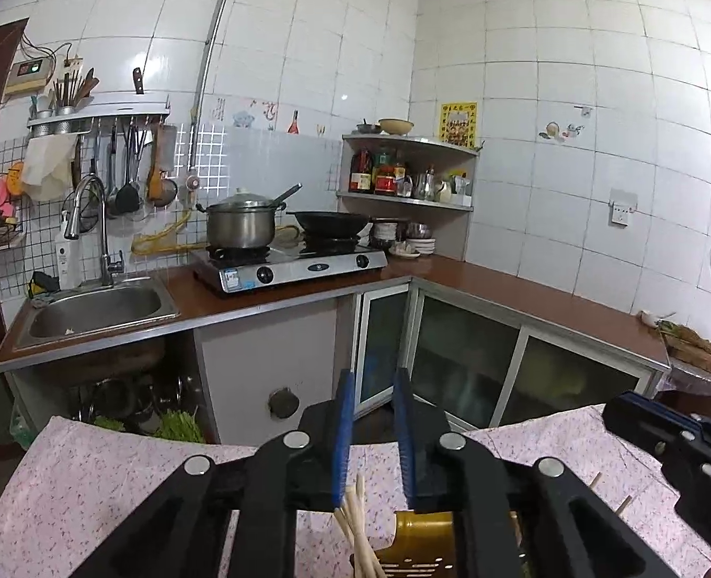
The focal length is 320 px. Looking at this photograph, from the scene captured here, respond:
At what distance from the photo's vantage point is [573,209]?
4.229 ft

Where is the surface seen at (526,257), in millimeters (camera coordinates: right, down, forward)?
(894, -172, 1521)

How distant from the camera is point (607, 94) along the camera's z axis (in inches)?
39.22

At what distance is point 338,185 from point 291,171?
1.036ft

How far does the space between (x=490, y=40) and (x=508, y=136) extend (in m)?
0.670

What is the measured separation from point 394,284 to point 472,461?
1.254 meters

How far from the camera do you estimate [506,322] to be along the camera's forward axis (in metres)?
1.080

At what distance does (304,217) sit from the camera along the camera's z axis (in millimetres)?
1260

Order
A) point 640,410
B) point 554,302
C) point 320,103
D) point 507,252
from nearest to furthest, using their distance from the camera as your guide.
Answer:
1. point 640,410
2. point 554,302
3. point 320,103
4. point 507,252

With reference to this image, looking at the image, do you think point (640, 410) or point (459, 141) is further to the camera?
point (459, 141)

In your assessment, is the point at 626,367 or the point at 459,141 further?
the point at 459,141

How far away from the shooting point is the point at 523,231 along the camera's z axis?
4.948 ft

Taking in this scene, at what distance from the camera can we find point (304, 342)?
45.01 inches

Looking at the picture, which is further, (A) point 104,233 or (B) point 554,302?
(B) point 554,302

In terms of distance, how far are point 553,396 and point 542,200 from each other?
0.972m

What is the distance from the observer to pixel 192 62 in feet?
3.165

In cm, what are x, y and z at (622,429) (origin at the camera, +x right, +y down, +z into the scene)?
(12.1, 6.3, 9.9)

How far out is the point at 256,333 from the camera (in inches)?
38.50

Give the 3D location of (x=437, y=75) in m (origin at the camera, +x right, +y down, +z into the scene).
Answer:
(0.501, -1.366, 1.683)

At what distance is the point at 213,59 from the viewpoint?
3.340 feet

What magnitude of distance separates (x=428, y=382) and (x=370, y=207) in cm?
100.9

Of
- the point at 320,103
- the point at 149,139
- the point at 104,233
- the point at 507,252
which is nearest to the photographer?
the point at 104,233

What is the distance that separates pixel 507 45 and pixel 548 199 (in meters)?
0.964
